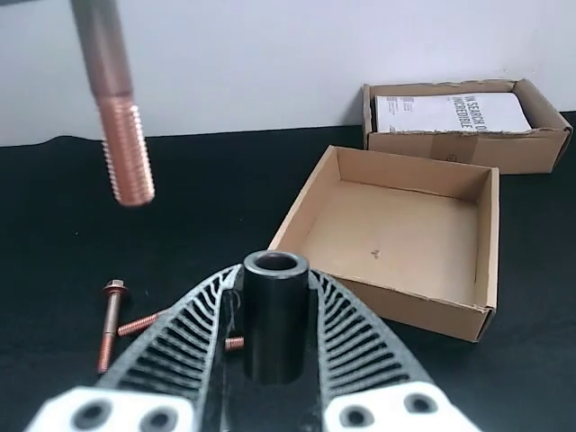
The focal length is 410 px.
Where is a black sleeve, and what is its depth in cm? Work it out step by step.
Pixel: (276, 328)
Endpoints: (276, 252), (276, 384)
Apparent size = 384 − 252 = 132 px
Real size ≈ 4.1 cm
Distance from the camera = focal length × real size ÷ apparent size = 410 × 4.1 ÷ 132 = 12.7 cm
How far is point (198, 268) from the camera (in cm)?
35.6
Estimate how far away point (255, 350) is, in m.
0.125
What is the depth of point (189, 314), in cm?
10.6
